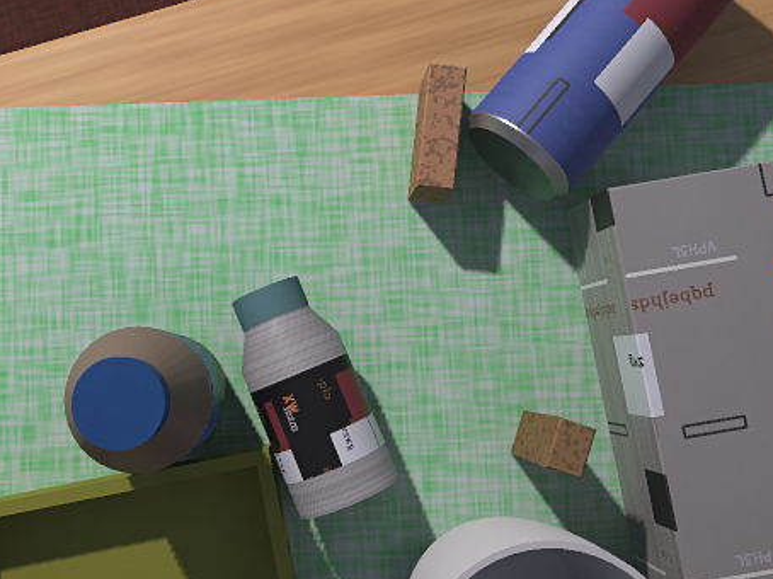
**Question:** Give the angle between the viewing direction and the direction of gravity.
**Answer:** 7 deg

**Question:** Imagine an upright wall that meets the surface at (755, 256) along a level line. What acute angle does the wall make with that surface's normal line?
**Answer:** 0 deg

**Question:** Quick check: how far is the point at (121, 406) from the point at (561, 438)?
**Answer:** 16.4 cm

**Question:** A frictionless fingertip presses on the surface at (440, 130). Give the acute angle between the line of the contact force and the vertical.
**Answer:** 0 deg

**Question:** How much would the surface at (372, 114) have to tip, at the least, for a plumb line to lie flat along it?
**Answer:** 90 deg

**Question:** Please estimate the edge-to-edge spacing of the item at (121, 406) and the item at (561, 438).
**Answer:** 12.6 cm

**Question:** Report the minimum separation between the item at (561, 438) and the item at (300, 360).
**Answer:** 5.2 cm

